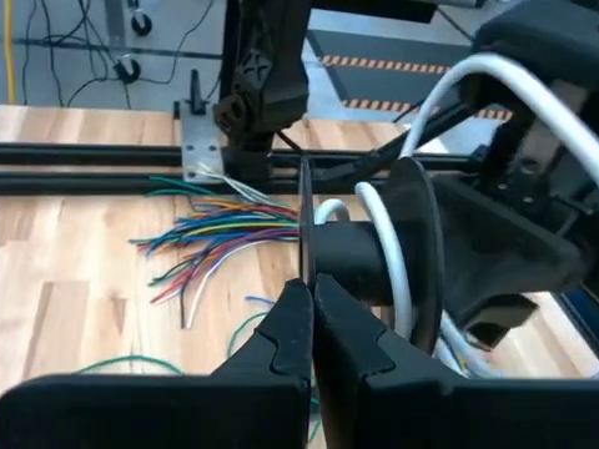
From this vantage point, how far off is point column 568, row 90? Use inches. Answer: 4.7 inches
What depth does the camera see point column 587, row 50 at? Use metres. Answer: 0.113 metres
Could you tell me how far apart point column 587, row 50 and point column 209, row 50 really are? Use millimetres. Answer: 2509 millimetres
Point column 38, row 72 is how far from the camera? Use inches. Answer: 72.6 inches
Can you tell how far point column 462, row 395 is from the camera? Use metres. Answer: 0.037 metres
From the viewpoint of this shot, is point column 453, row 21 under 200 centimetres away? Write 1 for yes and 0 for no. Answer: 0
